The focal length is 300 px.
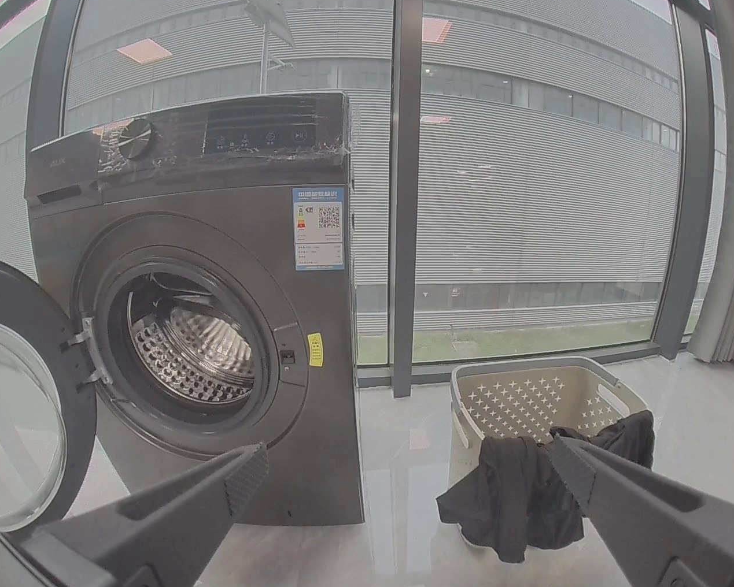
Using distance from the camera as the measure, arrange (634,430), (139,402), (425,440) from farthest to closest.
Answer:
(425,440)
(139,402)
(634,430)

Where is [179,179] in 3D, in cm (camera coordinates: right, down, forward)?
(-26.1, -15.5, 36.8)

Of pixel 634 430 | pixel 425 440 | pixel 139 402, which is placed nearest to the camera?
pixel 634 430

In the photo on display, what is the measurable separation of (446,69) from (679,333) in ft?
5.65

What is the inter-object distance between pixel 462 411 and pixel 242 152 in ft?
1.78

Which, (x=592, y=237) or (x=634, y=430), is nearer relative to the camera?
(x=634, y=430)

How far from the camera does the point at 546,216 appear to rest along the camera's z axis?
41.83 inches

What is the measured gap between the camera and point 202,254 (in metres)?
0.41

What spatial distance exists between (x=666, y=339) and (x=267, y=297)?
75.54 inches

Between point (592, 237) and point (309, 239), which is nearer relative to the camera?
point (309, 239)

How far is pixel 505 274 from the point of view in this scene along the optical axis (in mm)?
1134

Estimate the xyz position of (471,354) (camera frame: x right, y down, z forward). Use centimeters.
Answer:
(45.0, 26.7, 123.5)

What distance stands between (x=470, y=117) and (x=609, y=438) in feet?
3.49

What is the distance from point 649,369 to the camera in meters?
1.08

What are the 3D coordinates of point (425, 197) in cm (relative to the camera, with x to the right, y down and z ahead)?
(20.6, -34.9, 104.2)

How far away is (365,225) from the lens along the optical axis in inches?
41.23

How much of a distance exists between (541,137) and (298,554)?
151.7 cm

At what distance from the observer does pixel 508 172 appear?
101.2 centimetres

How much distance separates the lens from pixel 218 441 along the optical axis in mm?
505

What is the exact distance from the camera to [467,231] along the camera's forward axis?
1080 millimetres

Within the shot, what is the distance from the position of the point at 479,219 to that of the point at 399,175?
0.39 metres

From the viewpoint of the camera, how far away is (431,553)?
0.52m
